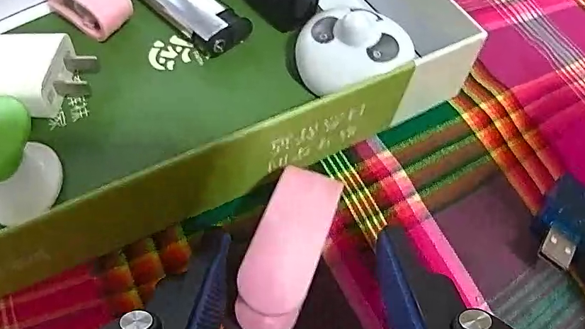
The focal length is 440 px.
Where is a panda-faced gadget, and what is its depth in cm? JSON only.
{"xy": [351, 51], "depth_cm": 15.4}
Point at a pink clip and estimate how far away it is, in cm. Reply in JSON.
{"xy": [284, 252], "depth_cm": 11.0}
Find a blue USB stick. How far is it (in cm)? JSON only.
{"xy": [578, 210], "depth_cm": 12.4}
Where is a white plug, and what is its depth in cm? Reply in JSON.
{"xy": [25, 72], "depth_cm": 13.7}
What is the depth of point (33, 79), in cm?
13.6
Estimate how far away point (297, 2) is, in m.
0.17
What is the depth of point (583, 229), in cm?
11.9
